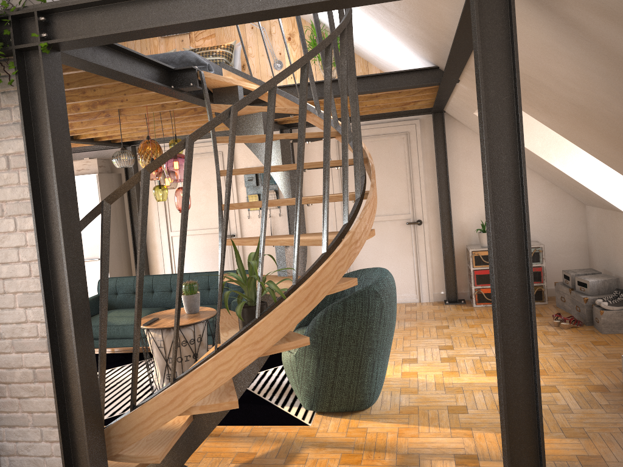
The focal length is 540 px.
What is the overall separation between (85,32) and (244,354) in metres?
1.61

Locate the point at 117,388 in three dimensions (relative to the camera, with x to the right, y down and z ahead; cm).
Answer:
(-171, 157, 476)

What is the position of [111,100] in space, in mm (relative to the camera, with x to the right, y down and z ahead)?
(-1582, -871, 4267)

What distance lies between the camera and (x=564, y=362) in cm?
441

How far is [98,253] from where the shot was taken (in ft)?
23.1

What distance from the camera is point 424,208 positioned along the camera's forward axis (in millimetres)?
6747

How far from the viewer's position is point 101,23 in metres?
2.29

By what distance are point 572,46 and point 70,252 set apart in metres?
2.33

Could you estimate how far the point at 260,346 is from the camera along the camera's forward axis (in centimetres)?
259

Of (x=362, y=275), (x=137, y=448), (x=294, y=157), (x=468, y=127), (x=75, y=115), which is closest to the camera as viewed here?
(x=137, y=448)

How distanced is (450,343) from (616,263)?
2.01 metres

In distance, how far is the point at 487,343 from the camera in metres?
5.05

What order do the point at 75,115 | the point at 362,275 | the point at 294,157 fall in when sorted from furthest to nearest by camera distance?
the point at 294,157, the point at 75,115, the point at 362,275

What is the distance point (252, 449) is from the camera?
3442 millimetres

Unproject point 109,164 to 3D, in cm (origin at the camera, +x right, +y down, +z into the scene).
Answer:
(-276, -63, 736)

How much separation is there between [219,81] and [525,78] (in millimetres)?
2057

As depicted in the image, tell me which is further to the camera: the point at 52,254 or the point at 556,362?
the point at 556,362

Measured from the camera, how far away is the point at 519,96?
6.39 feet

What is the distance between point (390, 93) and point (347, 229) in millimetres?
2466

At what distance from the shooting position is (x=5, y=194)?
2480mm

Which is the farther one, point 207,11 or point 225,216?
point 225,216

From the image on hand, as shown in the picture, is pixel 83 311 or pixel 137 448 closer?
pixel 83 311

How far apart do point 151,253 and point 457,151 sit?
434 centimetres
